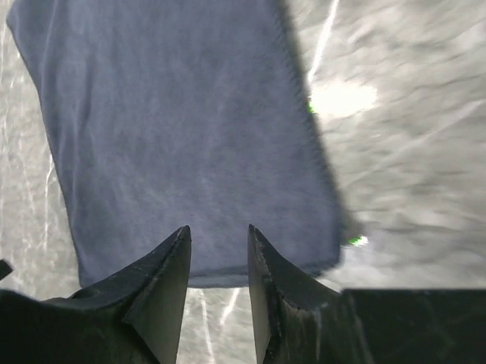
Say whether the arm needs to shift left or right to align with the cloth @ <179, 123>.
left
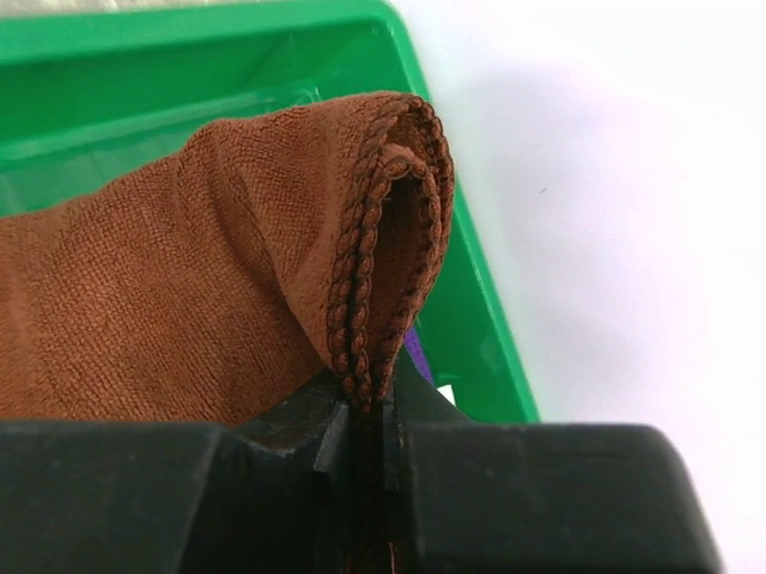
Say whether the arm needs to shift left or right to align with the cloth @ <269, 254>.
left
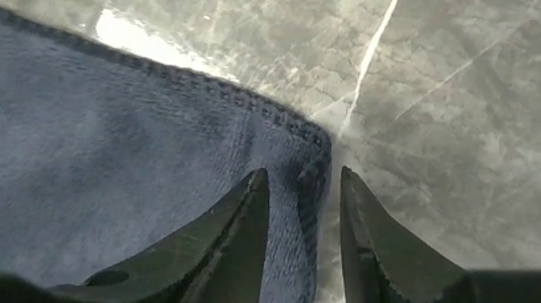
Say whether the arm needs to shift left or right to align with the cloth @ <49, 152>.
left
